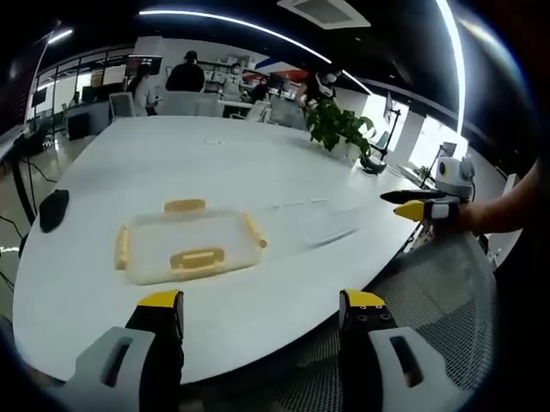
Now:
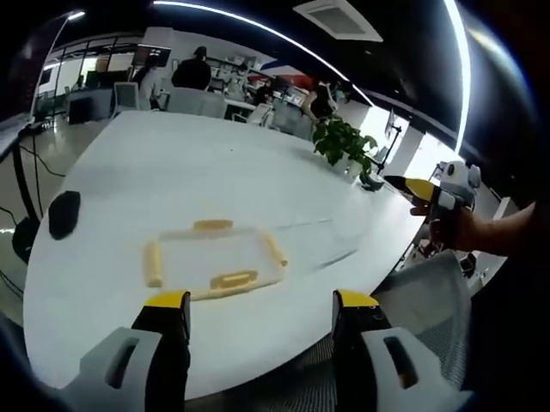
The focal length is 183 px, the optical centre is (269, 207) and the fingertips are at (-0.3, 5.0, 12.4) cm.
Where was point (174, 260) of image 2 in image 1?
[143, 242]
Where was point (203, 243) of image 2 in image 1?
[175, 226]
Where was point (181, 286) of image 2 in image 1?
[146, 268]
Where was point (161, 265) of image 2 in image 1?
[129, 247]
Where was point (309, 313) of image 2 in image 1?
[298, 300]
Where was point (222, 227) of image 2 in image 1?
[194, 207]
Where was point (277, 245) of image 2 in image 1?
[254, 225]
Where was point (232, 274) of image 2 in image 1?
[193, 251]
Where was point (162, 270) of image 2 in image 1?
[130, 253]
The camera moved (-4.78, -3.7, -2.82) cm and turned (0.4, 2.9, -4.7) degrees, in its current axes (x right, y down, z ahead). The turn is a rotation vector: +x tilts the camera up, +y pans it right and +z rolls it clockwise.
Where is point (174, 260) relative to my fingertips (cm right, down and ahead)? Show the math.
In image 1: (143, 242)
Lens distortion: too large to triangulate
Depth ≈ 21.3 cm
Right of the camera ≈ -12.8 cm
Down from the camera ≈ 7.0 cm
From the fingertips = (right, down, depth) - fingertips = (-12.8, 7.0, 21.3) - (-0.3, 5.0, 12.4) = (-12.5, 2.0, 8.9) cm
Between the fingers? no
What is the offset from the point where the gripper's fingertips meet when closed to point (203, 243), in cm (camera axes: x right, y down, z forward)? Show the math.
In image 1: (175, 226)
Lens distortion: too large to triangulate
Depth ≈ 25.8 cm
Right of the camera ≈ -10.0 cm
Down from the camera ≈ 5.3 cm
From the fingertips = (right, down, depth) - fingertips = (-10.0, 5.3, 25.8) - (-0.3, 5.0, 12.4) = (-9.7, 0.3, 13.4) cm
Between the fingers? no
